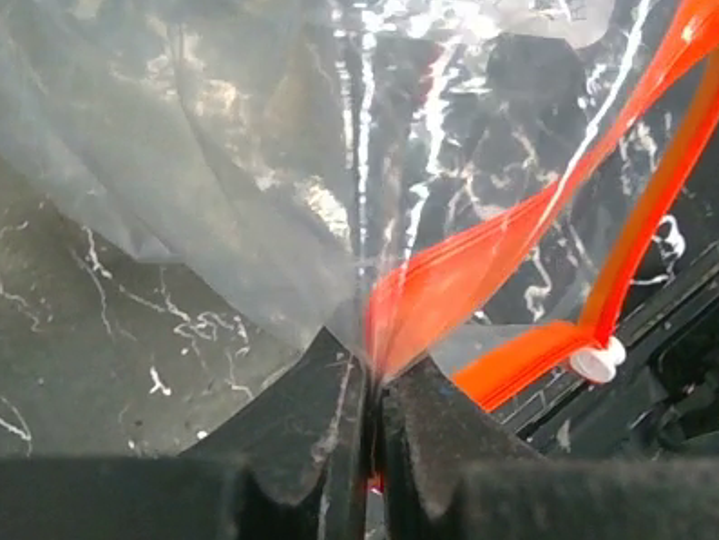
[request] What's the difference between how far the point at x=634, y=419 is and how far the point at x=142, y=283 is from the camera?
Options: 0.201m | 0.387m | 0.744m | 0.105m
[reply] 0.105m
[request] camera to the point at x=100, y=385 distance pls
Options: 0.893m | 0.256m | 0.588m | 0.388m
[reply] 0.388m
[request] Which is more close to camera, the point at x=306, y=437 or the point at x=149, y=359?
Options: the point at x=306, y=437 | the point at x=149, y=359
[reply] the point at x=306, y=437
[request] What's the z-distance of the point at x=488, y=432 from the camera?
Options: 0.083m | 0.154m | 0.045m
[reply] 0.083m
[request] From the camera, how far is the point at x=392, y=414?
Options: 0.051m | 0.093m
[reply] 0.093m
